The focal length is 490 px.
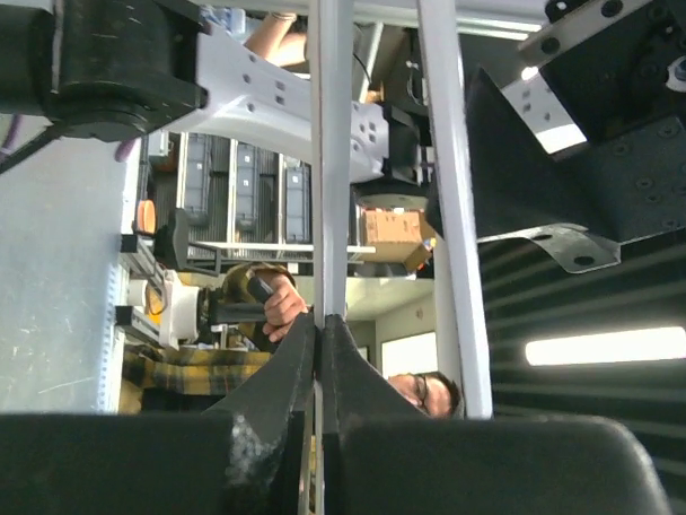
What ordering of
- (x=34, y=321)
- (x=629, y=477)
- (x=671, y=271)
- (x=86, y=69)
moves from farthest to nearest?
(x=671, y=271), (x=34, y=321), (x=86, y=69), (x=629, y=477)

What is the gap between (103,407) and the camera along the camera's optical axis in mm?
653

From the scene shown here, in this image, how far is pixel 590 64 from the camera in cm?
17.9

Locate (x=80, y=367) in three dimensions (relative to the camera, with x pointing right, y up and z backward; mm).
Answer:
(-312, -131, -563)

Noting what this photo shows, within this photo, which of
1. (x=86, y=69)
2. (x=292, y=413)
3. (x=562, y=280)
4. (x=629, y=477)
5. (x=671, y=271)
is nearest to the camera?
(x=629, y=477)

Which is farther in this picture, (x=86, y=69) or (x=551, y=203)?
(x=86, y=69)

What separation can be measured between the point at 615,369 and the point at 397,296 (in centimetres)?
197.1

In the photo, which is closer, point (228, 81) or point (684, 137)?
point (684, 137)

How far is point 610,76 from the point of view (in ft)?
0.588

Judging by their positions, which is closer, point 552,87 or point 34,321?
point 552,87

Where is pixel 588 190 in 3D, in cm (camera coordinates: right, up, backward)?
(10.1, 2.8, -20.2)

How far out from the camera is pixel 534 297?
13.574ft

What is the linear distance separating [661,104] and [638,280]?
3.542 metres

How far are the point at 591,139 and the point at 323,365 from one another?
0.506 ft

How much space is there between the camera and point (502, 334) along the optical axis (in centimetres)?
443.8

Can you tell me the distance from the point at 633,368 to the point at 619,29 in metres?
3.504

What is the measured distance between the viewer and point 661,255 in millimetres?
3088

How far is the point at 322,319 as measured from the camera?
0.125 m

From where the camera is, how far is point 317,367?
0.107 meters

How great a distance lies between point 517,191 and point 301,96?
0.234 m

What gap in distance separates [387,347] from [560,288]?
1.762 meters

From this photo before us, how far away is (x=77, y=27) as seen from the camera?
266 millimetres

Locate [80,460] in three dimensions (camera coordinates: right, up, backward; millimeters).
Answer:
(-17, -13, -31)
